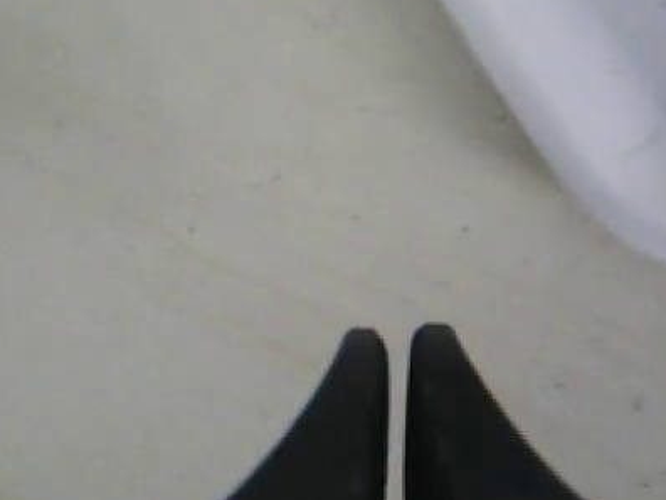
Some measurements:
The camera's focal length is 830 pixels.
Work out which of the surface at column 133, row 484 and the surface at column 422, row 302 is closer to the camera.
The surface at column 422, row 302 sits closer.
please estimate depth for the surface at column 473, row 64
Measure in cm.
14.6 cm or so.
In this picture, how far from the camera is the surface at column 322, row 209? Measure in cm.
Maybe 16.4 cm.
